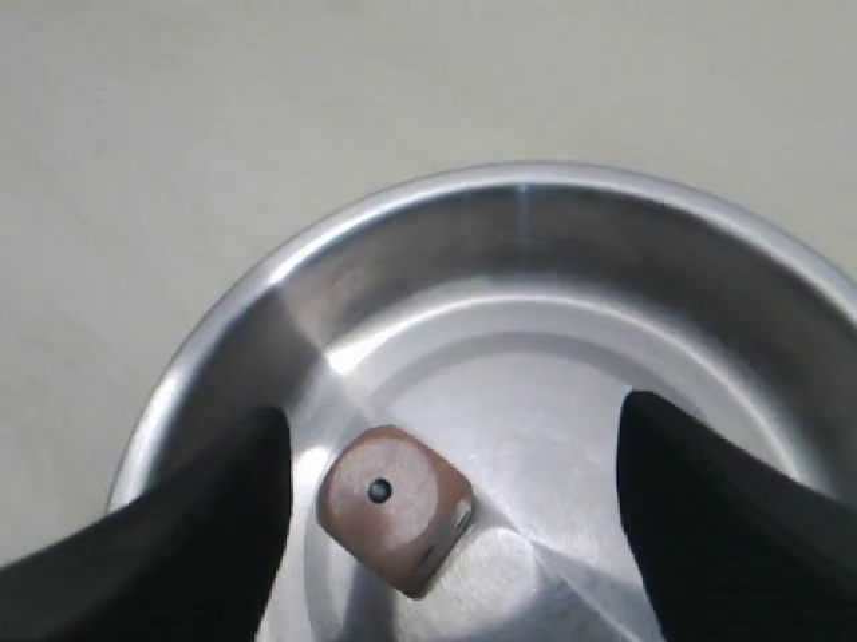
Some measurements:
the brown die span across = 33 mm
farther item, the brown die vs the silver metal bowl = the silver metal bowl
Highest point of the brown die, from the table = 35 mm
